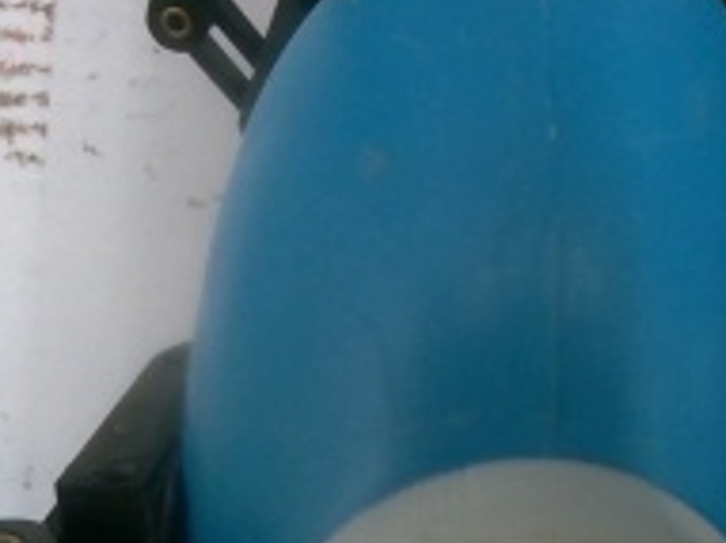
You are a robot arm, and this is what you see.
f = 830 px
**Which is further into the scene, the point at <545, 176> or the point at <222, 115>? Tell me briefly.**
The farther one is the point at <222, 115>.

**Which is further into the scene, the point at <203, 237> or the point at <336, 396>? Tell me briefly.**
The farther one is the point at <203, 237>.

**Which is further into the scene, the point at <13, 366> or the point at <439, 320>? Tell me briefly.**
The farther one is the point at <13, 366>.

